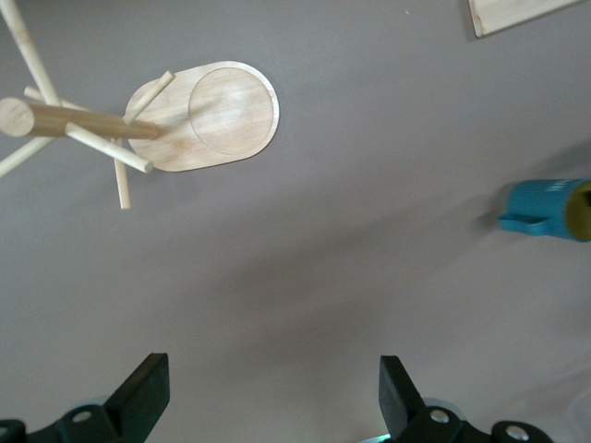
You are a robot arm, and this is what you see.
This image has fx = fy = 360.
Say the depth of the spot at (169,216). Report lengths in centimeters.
53.5
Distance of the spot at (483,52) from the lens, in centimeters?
52.1
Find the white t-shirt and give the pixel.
not found
